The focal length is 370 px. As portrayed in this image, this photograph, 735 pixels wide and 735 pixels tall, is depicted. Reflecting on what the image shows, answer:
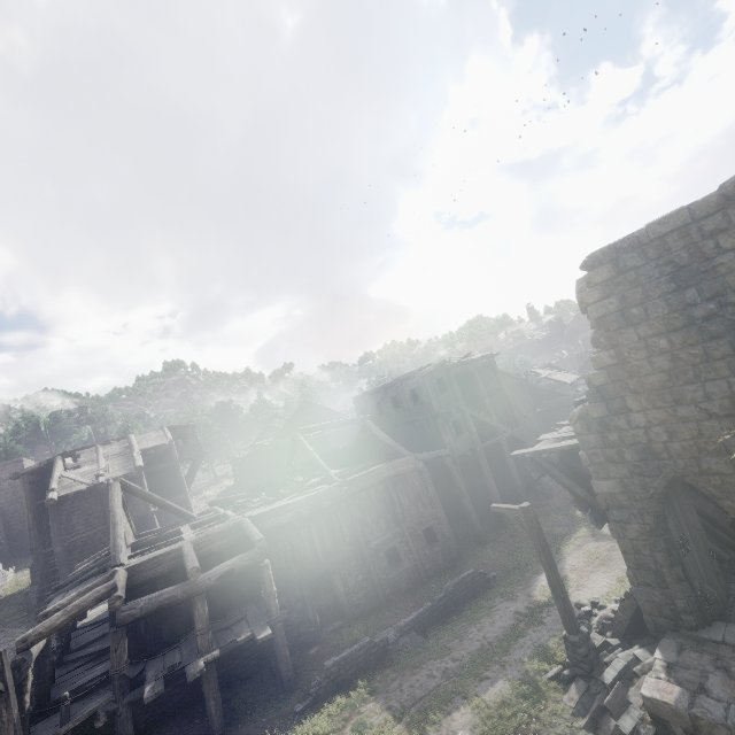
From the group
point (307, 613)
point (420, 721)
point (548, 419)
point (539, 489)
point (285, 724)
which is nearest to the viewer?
point (420, 721)

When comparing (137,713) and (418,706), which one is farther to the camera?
(137,713)

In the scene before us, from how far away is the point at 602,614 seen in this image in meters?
11.7

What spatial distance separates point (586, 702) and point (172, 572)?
536 inches

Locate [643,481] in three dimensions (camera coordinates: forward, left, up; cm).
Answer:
(937, -704, -291)

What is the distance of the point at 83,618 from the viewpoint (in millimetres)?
18953

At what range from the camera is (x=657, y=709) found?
789 cm

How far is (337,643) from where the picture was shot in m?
14.6

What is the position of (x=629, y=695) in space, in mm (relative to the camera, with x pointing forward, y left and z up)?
(8609, -6148, -7681)

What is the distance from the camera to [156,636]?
13148 mm

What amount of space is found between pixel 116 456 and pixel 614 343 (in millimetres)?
31195

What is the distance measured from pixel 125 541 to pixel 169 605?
7.27 metres

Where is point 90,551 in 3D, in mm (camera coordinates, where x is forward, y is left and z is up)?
(22891, 17275, -11481)

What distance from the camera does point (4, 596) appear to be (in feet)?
91.2

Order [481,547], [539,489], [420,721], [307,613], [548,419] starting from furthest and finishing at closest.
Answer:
[548,419] → [539,489] → [481,547] → [307,613] → [420,721]

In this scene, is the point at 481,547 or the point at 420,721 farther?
the point at 481,547

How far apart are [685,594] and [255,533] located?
13.1 meters

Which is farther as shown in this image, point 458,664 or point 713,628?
point 458,664

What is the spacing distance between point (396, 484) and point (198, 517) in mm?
11327

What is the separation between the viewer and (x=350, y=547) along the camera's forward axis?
677 inches

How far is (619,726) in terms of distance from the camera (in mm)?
8242

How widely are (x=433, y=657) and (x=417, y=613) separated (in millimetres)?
2035

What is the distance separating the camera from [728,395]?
7863 mm
